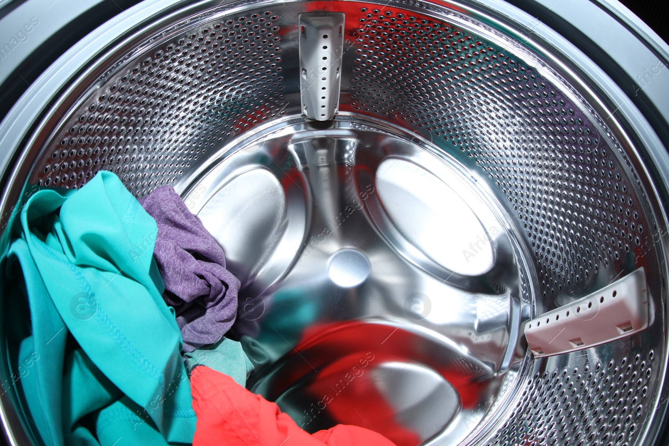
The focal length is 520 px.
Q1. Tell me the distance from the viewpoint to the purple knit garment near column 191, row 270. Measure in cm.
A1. 55.5

